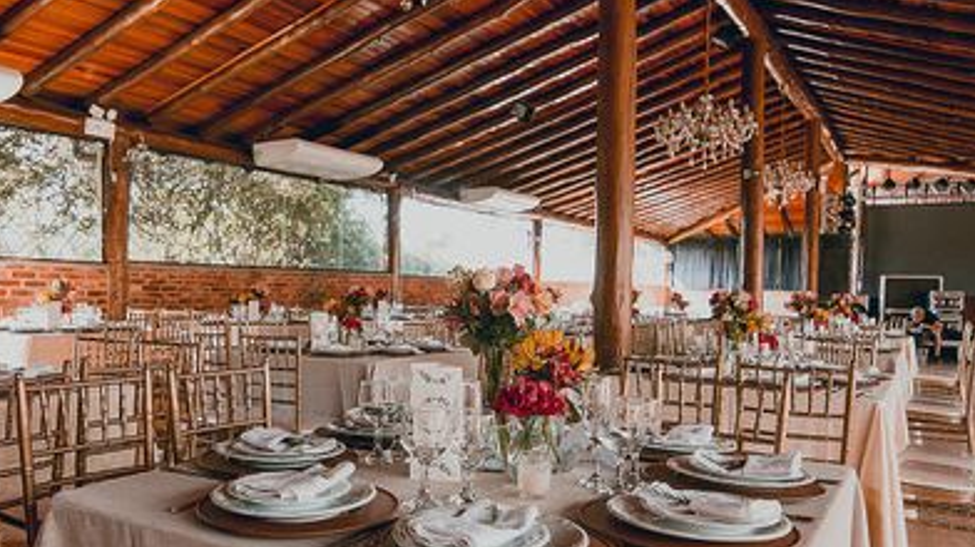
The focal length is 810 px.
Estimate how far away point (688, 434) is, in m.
2.204
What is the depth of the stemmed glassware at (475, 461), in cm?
196.2
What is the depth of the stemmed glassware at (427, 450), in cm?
169.6
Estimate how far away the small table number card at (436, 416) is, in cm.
171.9
